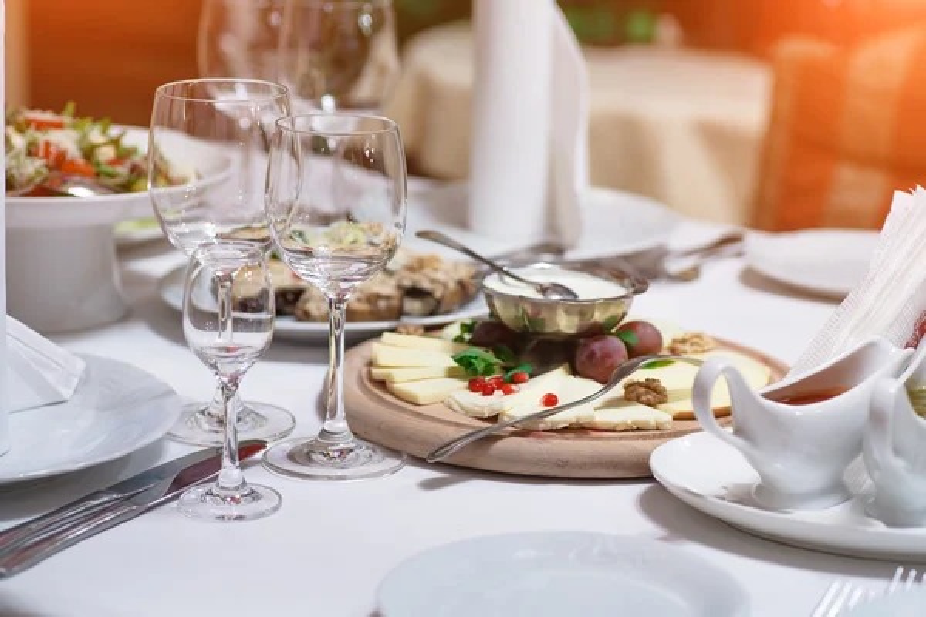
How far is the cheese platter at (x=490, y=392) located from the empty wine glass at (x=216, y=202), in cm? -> Around 21.0 centimetres
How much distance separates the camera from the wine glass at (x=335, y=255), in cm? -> Around 111.2 centimetres
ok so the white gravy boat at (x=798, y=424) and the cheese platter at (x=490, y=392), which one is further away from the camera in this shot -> The cheese platter
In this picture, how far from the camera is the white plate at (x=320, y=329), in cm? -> Around 135.8 centimetres
